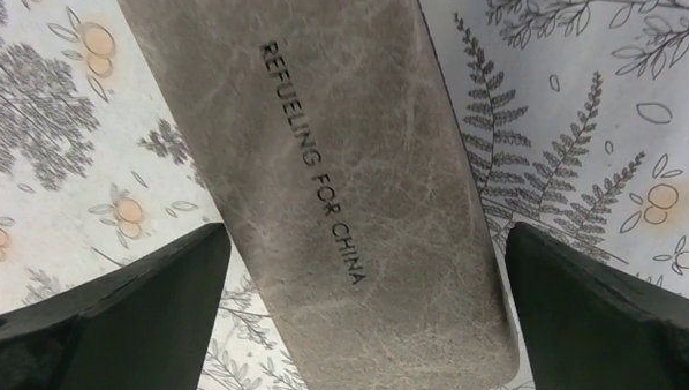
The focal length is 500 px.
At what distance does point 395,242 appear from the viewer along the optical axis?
12.8cm

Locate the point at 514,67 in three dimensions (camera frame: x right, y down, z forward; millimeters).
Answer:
(49, -36, 138)

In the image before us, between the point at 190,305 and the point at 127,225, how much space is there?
0.08 meters

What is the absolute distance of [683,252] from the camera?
0.15m

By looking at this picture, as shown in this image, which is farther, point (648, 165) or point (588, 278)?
point (648, 165)

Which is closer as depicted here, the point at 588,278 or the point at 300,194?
the point at 588,278

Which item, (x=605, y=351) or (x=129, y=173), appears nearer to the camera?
(x=605, y=351)

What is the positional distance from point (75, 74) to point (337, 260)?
0.11m

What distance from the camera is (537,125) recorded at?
144 mm

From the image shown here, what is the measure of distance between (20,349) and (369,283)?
0.09 meters

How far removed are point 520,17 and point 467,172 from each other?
0.159 ft

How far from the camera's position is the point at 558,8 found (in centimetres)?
12.9

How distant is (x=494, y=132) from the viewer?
0.15m

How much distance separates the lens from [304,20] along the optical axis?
4.31 inches

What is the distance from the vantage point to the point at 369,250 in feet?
0.43

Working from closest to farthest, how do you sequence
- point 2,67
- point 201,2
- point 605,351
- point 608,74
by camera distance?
1. point 605,351
2. point 201,2
3. point 608,74
4. point 2,67

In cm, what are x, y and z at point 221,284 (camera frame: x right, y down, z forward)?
(-3.5, 2.6, 14.7)

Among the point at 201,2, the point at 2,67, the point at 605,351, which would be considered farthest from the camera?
the point at 2,67

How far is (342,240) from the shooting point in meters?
0.13

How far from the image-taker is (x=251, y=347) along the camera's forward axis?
20.0cm

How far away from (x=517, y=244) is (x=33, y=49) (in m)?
0.16

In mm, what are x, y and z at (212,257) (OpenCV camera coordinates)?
(-36, 17, 138)
